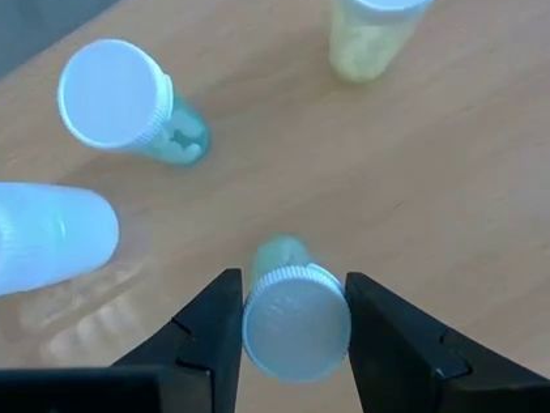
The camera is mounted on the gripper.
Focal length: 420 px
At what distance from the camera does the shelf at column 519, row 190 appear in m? 0.153 m
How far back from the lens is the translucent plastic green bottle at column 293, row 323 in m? 0.097 m
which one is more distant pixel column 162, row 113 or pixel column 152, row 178 pixel column 152, row 178
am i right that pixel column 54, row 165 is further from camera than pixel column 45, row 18 no
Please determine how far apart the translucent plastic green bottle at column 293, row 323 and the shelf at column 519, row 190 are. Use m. 0.106 m
